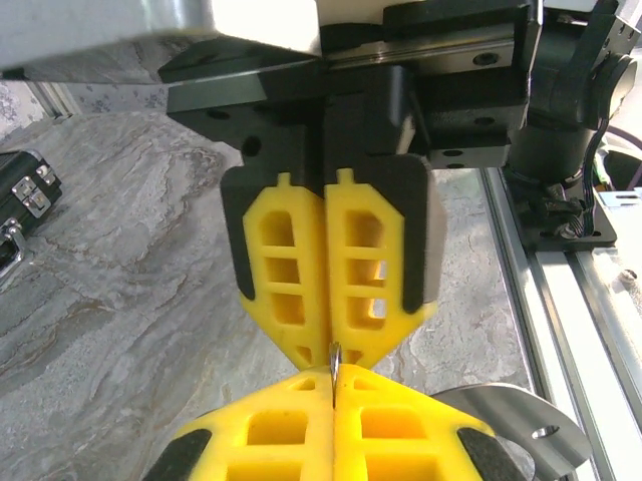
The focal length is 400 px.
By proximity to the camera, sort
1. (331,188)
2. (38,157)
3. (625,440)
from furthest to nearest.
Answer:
(38,157), (625,440), (331,188)

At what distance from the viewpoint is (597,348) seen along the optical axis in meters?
0.254

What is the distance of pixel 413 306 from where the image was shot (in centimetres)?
9.9

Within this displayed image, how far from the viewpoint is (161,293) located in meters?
0.344

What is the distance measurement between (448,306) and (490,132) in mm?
196

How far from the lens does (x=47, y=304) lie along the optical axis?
0.353 meters

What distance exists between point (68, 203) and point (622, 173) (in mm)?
604

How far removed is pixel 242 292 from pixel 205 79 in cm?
6.0

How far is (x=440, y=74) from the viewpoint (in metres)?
0.106

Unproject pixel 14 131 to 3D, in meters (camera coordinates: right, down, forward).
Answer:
(-0.530, -0.186, 0.662)

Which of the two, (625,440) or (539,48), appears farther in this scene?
(539,48)

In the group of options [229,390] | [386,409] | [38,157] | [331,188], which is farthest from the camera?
[38,157]

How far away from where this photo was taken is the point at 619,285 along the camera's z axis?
286mm

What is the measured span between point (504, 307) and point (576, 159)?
6.03 inches

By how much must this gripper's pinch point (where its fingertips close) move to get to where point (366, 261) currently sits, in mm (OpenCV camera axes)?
(9, -30, 11)

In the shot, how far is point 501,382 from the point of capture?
0.812 feet

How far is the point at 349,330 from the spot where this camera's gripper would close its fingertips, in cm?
1.8

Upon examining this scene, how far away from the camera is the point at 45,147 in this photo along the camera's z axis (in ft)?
1.945

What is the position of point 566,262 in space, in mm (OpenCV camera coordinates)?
(190, 16, 308)

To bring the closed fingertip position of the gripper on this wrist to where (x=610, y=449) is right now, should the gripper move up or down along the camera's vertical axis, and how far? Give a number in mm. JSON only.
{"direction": "down", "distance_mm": 79}

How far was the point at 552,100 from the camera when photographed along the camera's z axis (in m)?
0.288

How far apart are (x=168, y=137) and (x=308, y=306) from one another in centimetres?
52.5

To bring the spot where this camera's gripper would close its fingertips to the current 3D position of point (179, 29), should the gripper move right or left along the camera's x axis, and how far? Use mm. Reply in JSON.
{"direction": "left", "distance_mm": 20}

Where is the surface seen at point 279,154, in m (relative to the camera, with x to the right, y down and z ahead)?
(-0.012, -0.023, 0.104)

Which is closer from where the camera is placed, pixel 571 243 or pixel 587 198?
pixel 571 243

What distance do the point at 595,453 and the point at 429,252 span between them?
0.204 meters

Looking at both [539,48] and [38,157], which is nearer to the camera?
[539,48]
